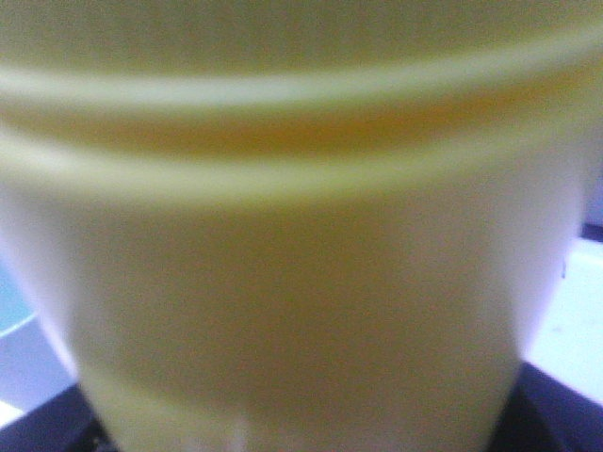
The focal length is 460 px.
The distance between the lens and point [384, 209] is 8.8 inches.
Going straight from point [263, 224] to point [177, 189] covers 2.3 inches.
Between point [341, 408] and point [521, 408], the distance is 1.3 inches.
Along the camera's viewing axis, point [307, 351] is 6.1 inches out.
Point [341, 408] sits 3.7 inches from the camera.
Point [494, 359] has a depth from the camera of 6.2 inches.
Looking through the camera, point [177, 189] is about 9.6 inches away.
